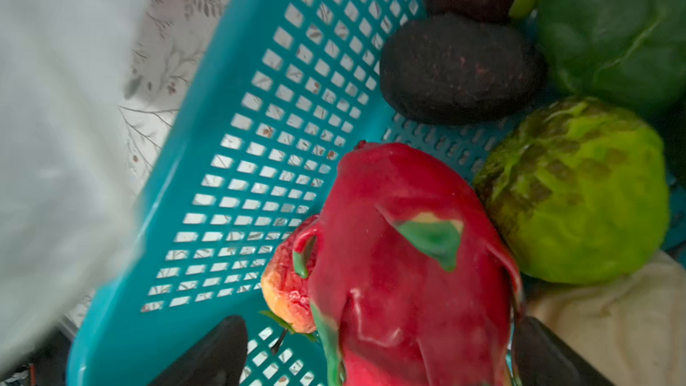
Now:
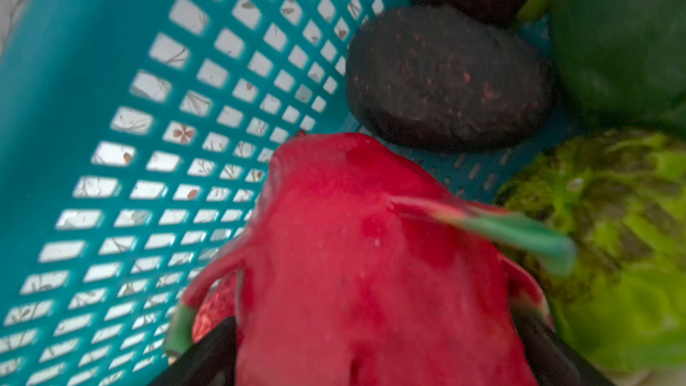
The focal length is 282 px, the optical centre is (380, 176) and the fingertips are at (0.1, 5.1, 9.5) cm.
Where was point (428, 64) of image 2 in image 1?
[433, 55]
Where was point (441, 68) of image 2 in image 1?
[443, 56]
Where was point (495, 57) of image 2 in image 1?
[483, 44]
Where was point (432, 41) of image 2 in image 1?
[436, 38]
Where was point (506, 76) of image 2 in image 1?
[492, 56]
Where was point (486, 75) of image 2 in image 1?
[477, 57]
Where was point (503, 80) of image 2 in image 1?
[491, 59]
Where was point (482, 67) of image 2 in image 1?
[474, 52]
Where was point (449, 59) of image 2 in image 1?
[449, 49]
